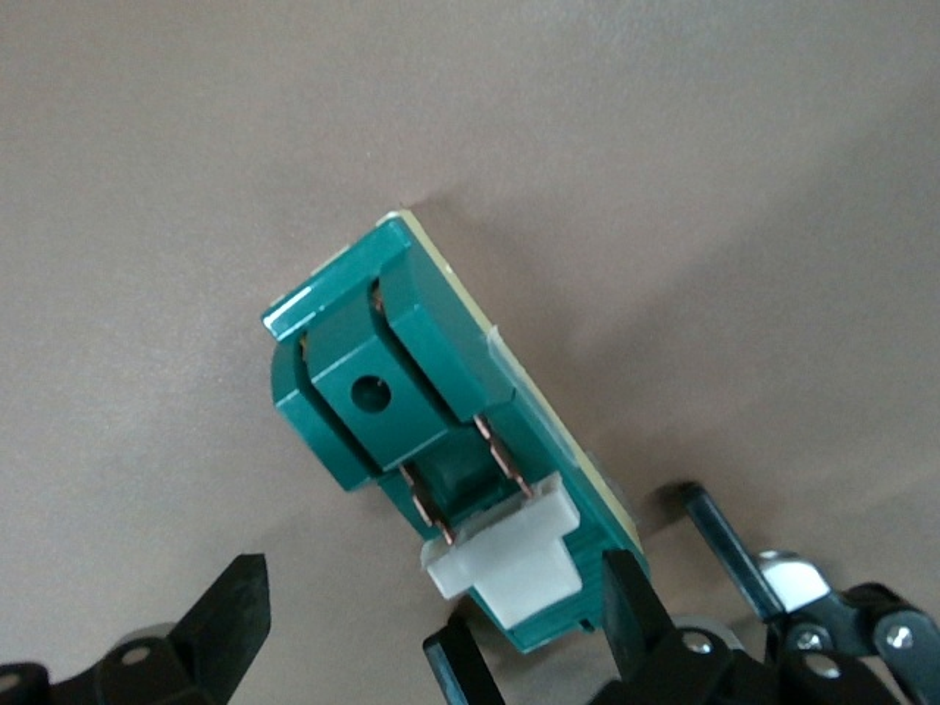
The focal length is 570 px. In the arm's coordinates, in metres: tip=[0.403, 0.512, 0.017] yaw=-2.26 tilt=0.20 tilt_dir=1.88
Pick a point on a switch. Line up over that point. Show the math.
Switch: pixel (395, 381)
Going straight down, the gripper lands at: (445, 524)
Error right in the picture ≈ -0.002 m
Error up in the picture ≈ 0.064 m
Picture right, in the arm's axes = (cos(yaw), sin(yaw)) = (cos(-2.26), sin(-2.26)) = (-0.636, -0.772)
Picture up, in the arm's axes = (-sin(yaw), cos(yaw)) = (0.772, -0.636)
Move = error right · picture right + error up · picture up = -0.002 · (-0.636, -0.772) + 0.064 · (0.772, -0.636) = (0.051, -0.039) m
Target = tip + move = (0.403, 0.512) + (0.051, -0.039) = (0.454, 0.473) m
Distance to move = √(0.051² + (-0.039)²) = 0.064 m
Lined up already (within 0.02 m)? 0.064 ≥ 0.02, so no
